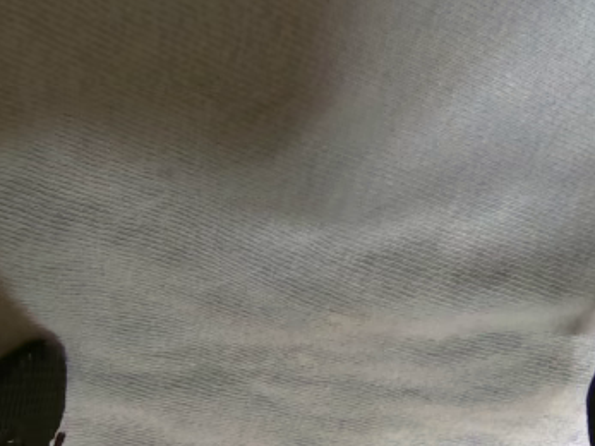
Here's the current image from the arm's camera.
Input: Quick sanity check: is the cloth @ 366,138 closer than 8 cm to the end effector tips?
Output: Yes.
